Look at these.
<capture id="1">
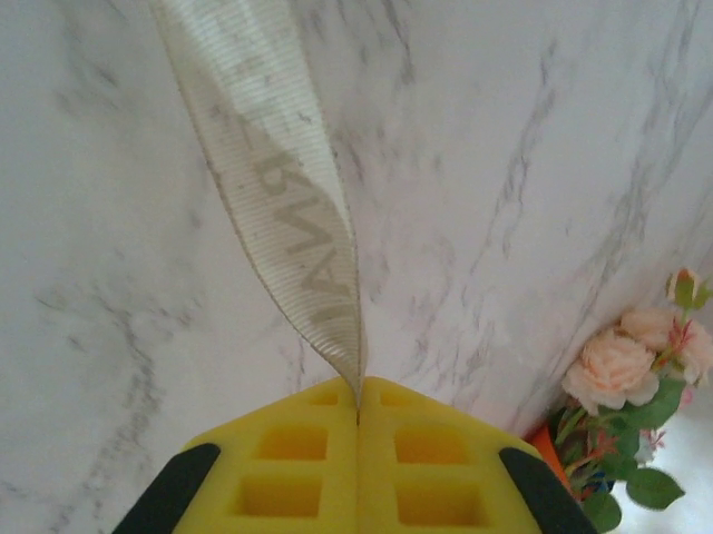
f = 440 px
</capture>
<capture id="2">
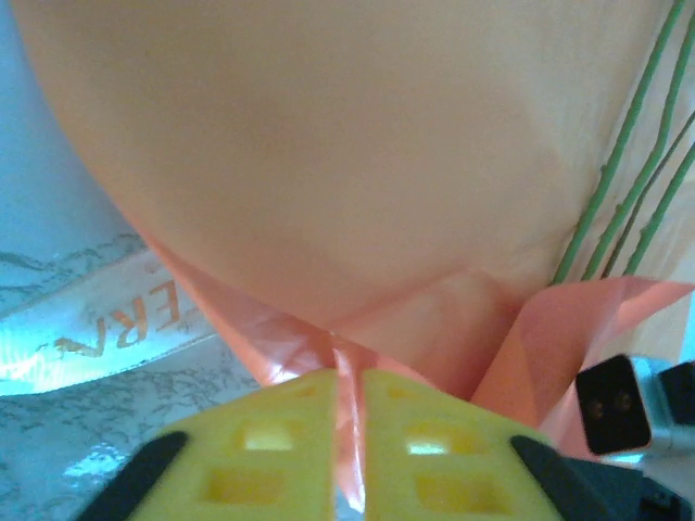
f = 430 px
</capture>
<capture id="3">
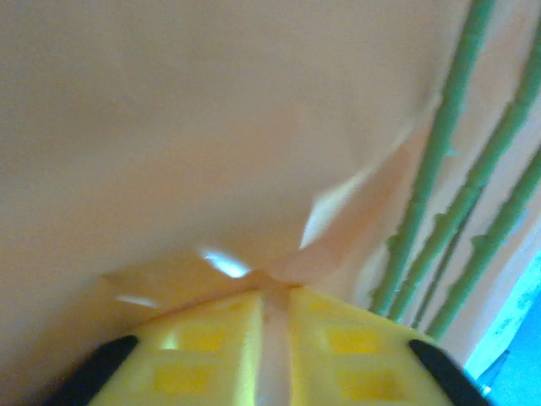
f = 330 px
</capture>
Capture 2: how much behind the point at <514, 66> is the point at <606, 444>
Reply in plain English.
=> I'd say 37 mm.
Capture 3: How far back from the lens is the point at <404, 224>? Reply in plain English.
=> Roughly 123 mm.
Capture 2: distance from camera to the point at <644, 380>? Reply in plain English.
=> Maybe 185 mm.
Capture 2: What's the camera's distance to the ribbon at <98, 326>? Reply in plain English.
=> Somewhere near 82 mm.
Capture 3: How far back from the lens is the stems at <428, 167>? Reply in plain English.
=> It's about 116 mm away.
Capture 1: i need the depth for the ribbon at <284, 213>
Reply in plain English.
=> 89 mm or so.
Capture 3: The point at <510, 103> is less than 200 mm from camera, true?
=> yep
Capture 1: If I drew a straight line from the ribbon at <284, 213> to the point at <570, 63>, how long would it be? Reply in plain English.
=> Best guess: 148 mm.
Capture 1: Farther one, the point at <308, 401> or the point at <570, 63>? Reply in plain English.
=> Farther: the point at <570, 63>
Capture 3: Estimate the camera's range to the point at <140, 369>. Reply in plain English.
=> It's roughly 56 mm from the lens.
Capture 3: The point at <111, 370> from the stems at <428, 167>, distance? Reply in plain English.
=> Best guess: 111 mm.
